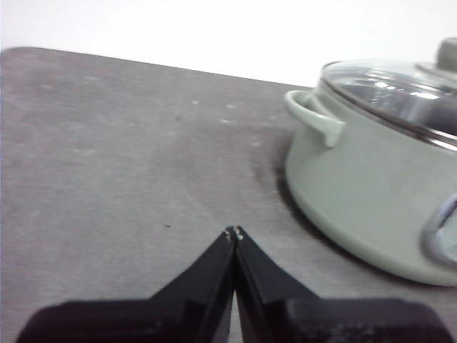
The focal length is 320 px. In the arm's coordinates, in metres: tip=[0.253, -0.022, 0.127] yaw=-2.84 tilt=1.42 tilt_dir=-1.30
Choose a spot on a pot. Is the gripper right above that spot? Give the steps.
Pot: at (371, 186)
Going straight down, the gripper lands: below the picture
Offset right in the picture ≈ 0.119 m
Offset up in the picture ≈ 0.121 m
Picture right, in the arm's axes = (cos(yaw), sin(yaw)) = (cos(-2.84), sin(-2.84)) = (-0.955, -0.297)
Picture up, in the arm's axes = (-sin(yaw), cos(yaw)) = (0.297, -0.955)
Move = offset right × picture right + offset up × picture up = 0.119 × (-0.955, -0.297) + 0.121 × (0.297, -0.955) = (-0.078, -0.151) m
Target = tip + move = (0.253, -0.022) + (-0.078, -0.151) = (0.175, -0.173) m
Length of the move = √((-0.078)² + (-0.151)²) = 0.170 m
Lined up (within 0.02 m)? 0.170 ≥ 0.02, so no
